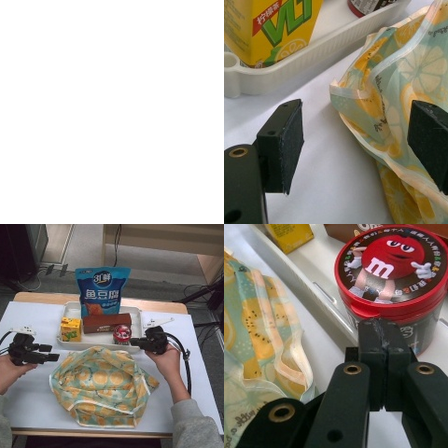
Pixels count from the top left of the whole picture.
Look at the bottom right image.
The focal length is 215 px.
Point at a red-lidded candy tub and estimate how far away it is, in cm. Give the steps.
Position in the image: (394, 261)
Edges: (335, 265), (443, 298)
Size in pixels = sqrt((443 - 335)^2 + (298 - 265)^2) = 113 px
Real size: about 6.1 cm
Distance from the camera = focal length * real size / size in pixels = 215 * 6.1 / 113 = 11.6 cm
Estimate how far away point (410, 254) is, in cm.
11.5
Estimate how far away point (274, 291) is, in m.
0.175
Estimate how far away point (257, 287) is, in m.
0.162
